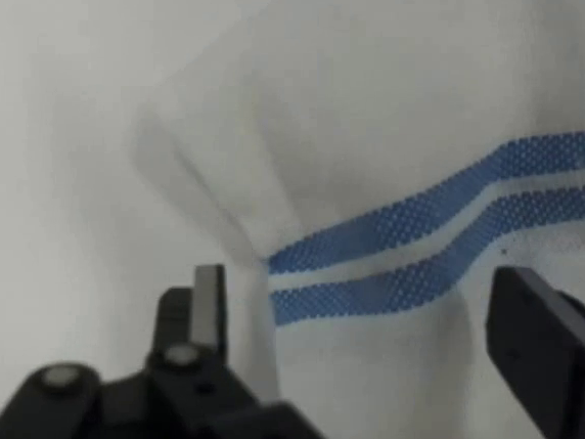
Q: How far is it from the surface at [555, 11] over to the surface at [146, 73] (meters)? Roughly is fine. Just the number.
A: 0.11
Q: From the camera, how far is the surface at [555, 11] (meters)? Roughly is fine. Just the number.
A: 0.20
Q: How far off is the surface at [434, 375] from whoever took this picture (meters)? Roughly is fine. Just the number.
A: 0.23
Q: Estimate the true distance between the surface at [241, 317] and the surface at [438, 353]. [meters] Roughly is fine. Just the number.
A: 0.06
